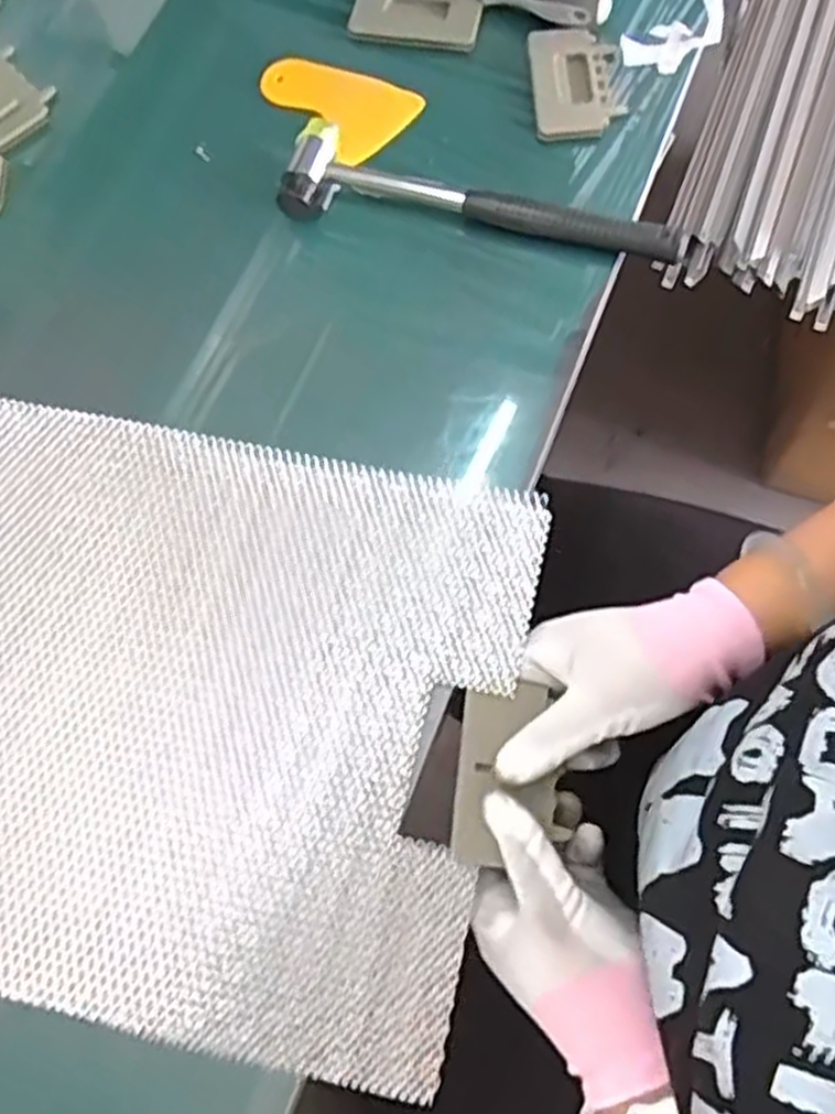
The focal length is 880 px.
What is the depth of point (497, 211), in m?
0.514
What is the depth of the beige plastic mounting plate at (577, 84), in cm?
56.5
